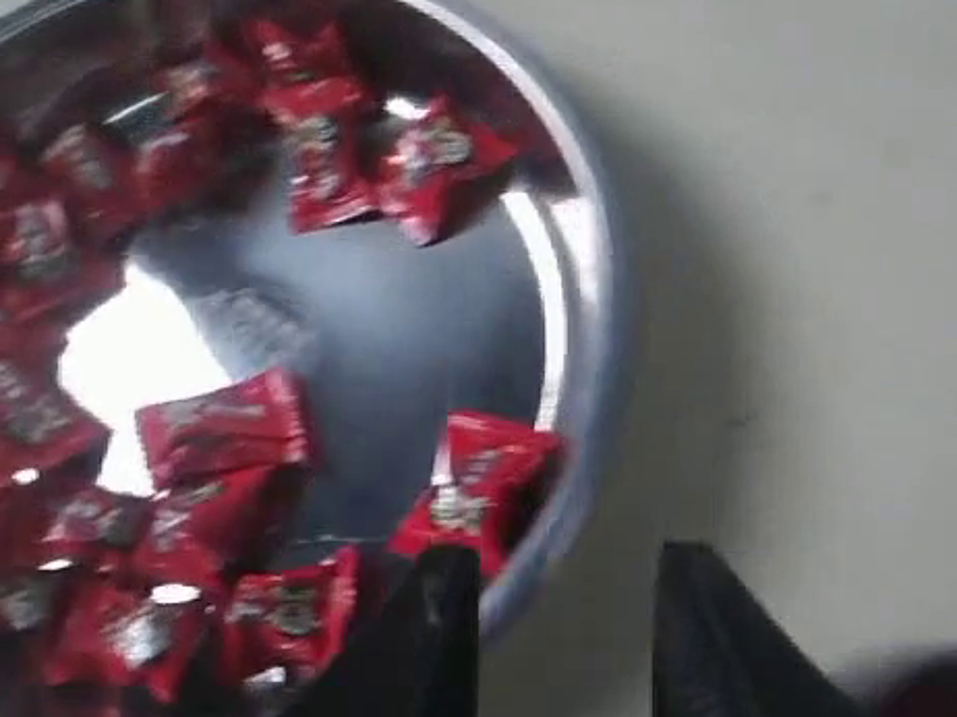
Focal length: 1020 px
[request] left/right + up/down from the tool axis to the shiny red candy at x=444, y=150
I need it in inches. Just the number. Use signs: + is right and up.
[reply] -1.4, 0.8
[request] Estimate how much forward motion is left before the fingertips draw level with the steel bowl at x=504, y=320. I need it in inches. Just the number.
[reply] 6.9
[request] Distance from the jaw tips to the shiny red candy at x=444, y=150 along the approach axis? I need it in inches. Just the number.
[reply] 7.8
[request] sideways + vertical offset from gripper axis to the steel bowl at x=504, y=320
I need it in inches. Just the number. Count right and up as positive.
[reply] -0.7, -0.9
